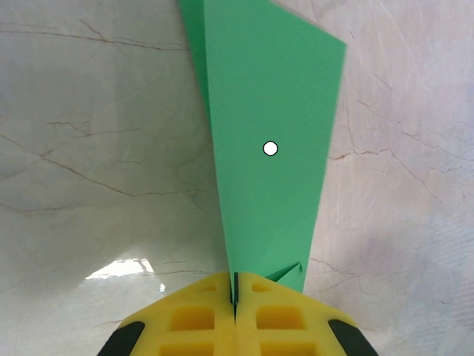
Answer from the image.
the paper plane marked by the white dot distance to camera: 13.2 cm
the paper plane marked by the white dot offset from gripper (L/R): right: 1.6 cm
